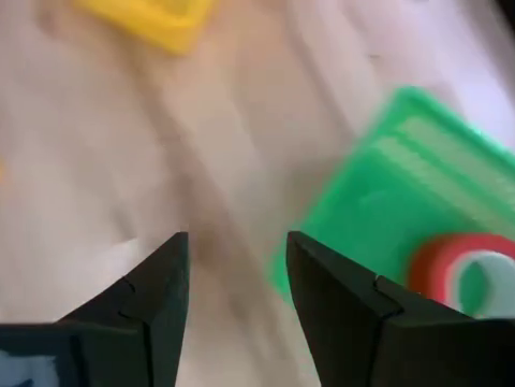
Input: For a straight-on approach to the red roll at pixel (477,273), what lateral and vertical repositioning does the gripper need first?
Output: Right 14.2 cm and down 5.8 cm.
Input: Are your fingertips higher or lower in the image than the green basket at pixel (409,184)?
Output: Lower.
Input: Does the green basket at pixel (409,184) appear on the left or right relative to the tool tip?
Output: Right.
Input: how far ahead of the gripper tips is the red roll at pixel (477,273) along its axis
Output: 7.5 cm.
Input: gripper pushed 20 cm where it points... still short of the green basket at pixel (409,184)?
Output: No.
